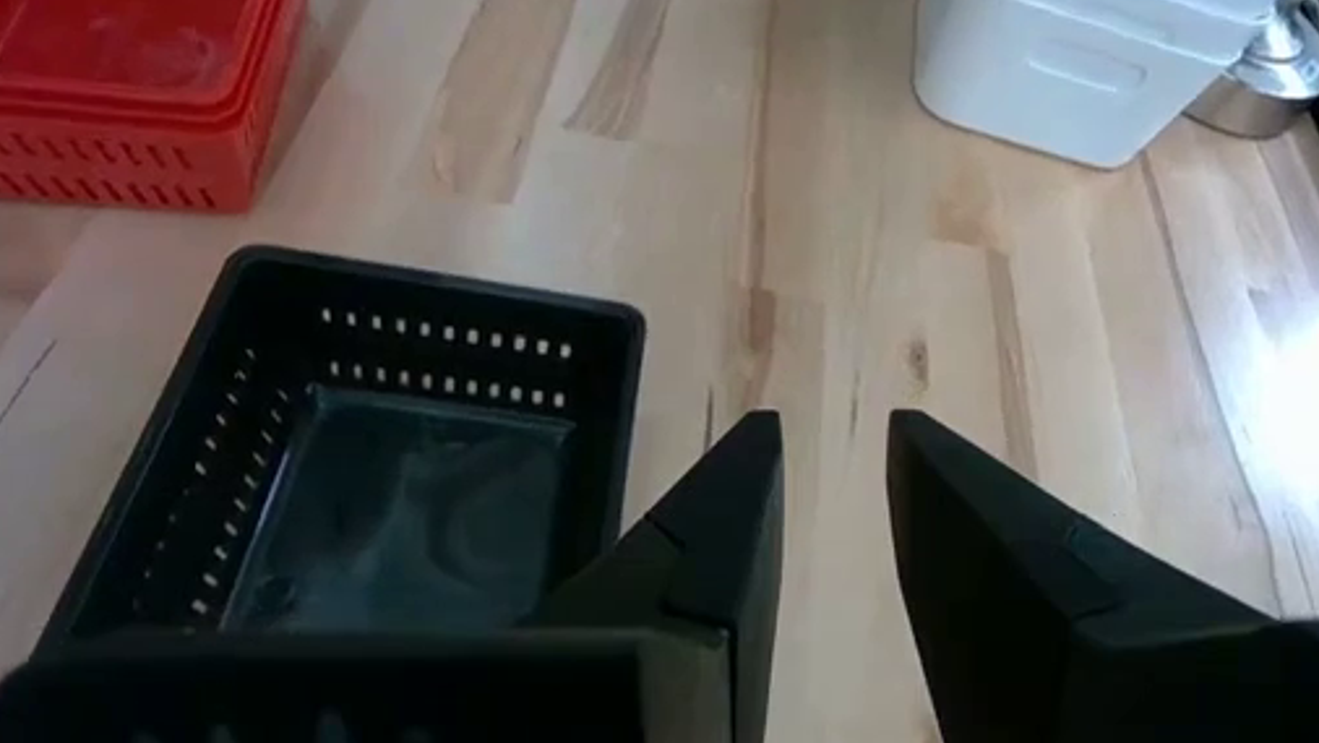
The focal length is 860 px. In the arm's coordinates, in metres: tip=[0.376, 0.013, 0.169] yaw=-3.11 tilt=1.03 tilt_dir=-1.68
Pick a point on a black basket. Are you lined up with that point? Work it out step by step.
Black basket: at (371, 488)
Where the gripper would land if lowered vertically: (673, 738)
Gap right in the picture ~ -0.096 m
Gap up in the picture ~ 0.060 m
Picture right, in the arm's axes = (cos(yaw), sin(yaw)) = (cos(-3.11), sin(-3.11)) = (-1.000, -0.032)
Picture up, in the arm's axes = (-sin(yaw), cos(yaw)) = (0.032, -1.000)
Move = gap right * picture right + gap up * picture up = -0.096 * (-1.000, -0.032) + 0.060 * (0.032, -1.000) = (0.098, -0.057) m
Goal = tip + move = (0.376, 0.013) + (0.098, -0.057) = (0.474, -0.044) m
Length of the move = sqrt(0.098**2 + (-0.057)**2) = 0.113 m
Lined up (within 0.02 m)? 0.113 >= 0.02, so no
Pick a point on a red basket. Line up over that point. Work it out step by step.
Red basket: at (115, 56)
Where the gripper would land if lowered vertically: (673, 738)
Gap right in the picture ~ -0.226 m
Gap up in the picture ~ 0.212 m
Picture right, in the arm's axes = (cos(yaw), sin(yaw)) = (cos(-3.11), sin(-3.11)) = (-1.000, -0.032)
Picture up, in the arm's axes = (-sin(yaw), cos(yaw)) = (0.032, -1.000)
Move = gap right * picture right + gap up * picture up = -0.226 * (-1.000, -0.032) + 0.212 * (0.032, -1.000) = (0.233, -0.205) m
Goal = tip + move = (0.376, 0.013) + (0.233, -0.205) = (0.609, -0.192) m
Length of the move = sqrt(0.233**2 + (-0.205)**2) = 0.310 m
Lined up to begin with (within 0.02 m)? 0.310 >= 0.02, so no
